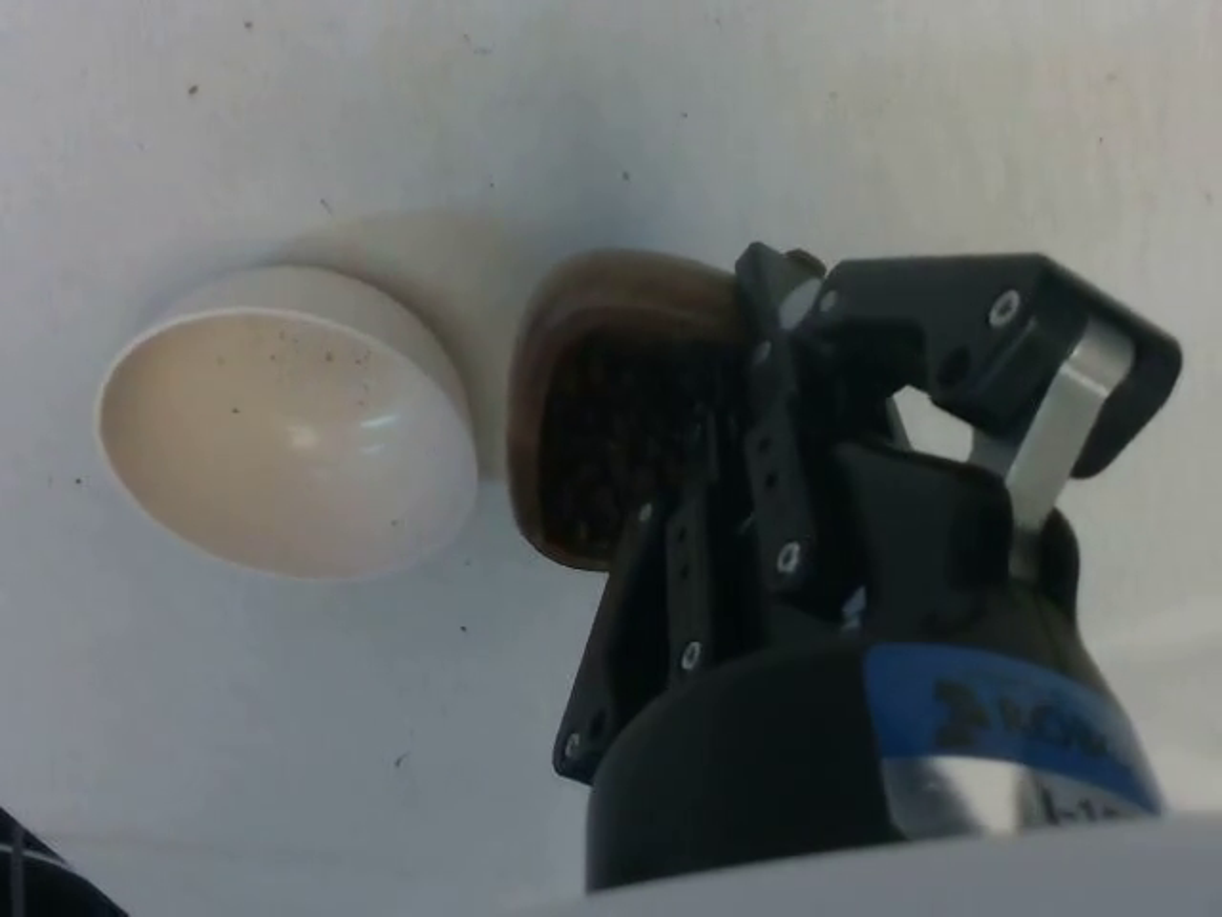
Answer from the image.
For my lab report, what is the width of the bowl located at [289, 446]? 11.5cm
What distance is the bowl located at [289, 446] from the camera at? 42.4cm
